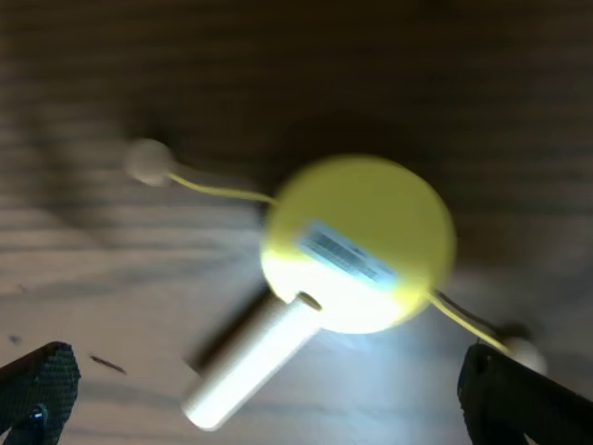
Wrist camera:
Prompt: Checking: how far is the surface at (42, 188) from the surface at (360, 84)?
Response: 9.4 cm

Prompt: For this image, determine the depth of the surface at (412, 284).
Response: 11.3 cm

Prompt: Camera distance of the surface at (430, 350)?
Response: 13.4 cm

